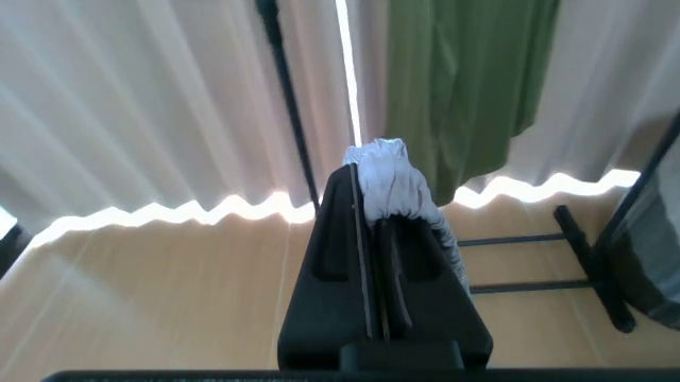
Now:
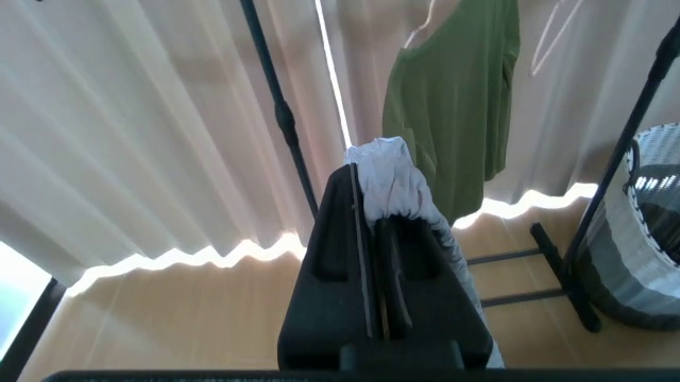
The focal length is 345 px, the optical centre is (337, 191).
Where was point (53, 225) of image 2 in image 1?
[18, 159]
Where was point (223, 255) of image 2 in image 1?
[207, 209]
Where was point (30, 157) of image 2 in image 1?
out of view
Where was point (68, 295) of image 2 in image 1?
[33, 244]
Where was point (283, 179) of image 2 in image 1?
[274, 122]
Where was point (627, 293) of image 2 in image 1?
[676, 285]
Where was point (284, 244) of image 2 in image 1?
[273, 203]
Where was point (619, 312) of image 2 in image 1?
[661, 310]
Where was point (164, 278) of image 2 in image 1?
[139, 234]
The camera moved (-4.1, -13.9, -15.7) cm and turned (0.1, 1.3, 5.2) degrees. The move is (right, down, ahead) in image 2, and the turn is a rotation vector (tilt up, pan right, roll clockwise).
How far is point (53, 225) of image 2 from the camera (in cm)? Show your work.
Same point in image 1: (18, 159)
Lens distortion: small
Without the rotation = (18, 159) rotated by (-0.1, -1.3, -5.2) degrees = (2, 189)
Shift in x = 2 - 53 = -51 px
Pixels from centre = 2 - 337 = -335 px
Depth = (focal length · move right - pixels from centre · move ahead) / shift = (345 · (-4.1) - (-335) · (-15.7)) / (-51) = (-1414.5 - 5259.5) / (-51) = -6674 / (-51) = 130.9 cm
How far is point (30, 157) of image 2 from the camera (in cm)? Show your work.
Same point in image 1: out of view, so can't triangulate
Depth by eye ≈ 106.1 cm
